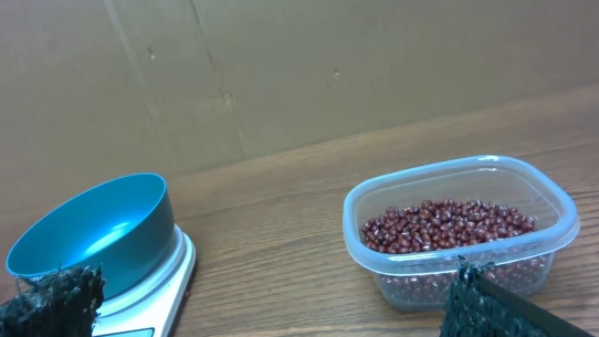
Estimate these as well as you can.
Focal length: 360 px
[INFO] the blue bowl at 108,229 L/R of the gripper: left
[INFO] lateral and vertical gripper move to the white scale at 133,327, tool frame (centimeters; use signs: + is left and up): (13.4, -21.1)
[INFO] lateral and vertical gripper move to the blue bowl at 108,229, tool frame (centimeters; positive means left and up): (21.4, -20.1)
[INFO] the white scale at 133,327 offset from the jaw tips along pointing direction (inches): 6.3
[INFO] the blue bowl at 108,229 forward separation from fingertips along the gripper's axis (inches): 11.7
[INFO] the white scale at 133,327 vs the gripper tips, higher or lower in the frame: lower
